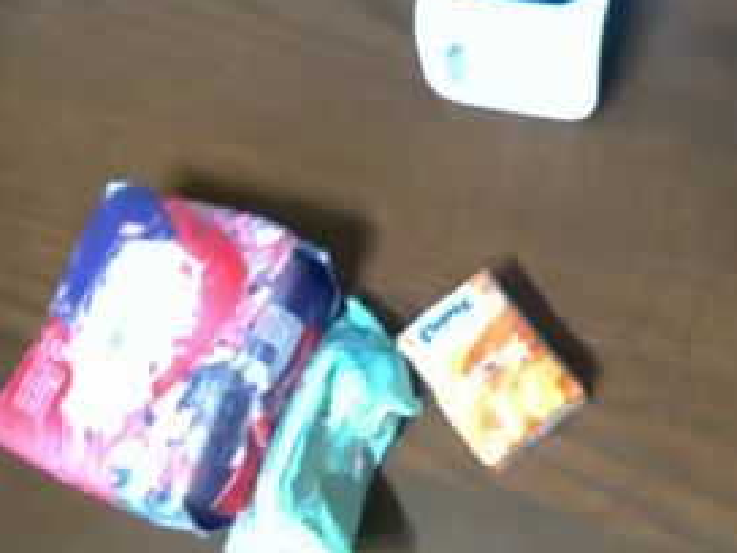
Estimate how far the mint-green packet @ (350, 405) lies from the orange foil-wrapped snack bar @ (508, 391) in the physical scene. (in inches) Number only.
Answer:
2.6
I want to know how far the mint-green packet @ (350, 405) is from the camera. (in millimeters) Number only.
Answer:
373
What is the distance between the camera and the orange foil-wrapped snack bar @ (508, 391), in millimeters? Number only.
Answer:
375
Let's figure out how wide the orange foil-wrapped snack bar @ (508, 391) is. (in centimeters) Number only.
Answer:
5.1
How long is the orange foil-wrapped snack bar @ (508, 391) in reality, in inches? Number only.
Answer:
2.9
